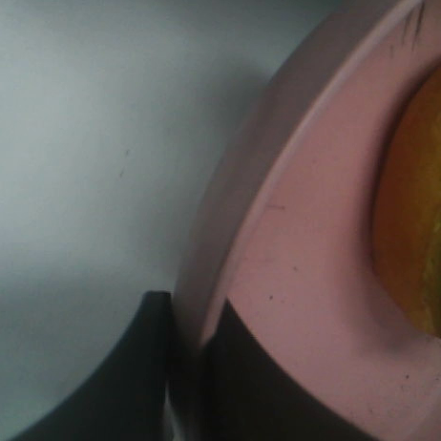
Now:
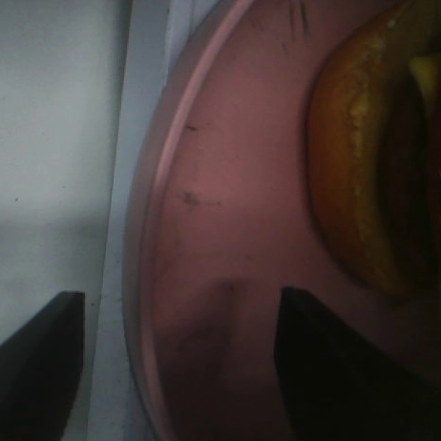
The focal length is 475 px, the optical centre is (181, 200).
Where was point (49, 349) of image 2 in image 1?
on the gripper
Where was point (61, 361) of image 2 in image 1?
on the gripper
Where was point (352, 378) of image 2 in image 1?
on the gripper
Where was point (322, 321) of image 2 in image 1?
on the gripper
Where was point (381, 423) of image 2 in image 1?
on the gripper
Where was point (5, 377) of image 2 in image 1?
on the gripper
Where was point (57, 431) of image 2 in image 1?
on the gripper
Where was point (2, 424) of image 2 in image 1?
on the gripper
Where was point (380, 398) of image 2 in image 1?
on the gripper
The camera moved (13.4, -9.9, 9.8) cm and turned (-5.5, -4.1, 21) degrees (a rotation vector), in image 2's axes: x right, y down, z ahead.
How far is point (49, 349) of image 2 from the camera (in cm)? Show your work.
In image 1: it moves with the camera, so can't triangulate
Estimated depth ≈ 9.1 cm
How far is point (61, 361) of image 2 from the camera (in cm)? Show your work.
In image 1: it moves with the camera, so can't triangulate
Estimated depth ≈ 9.8 cm
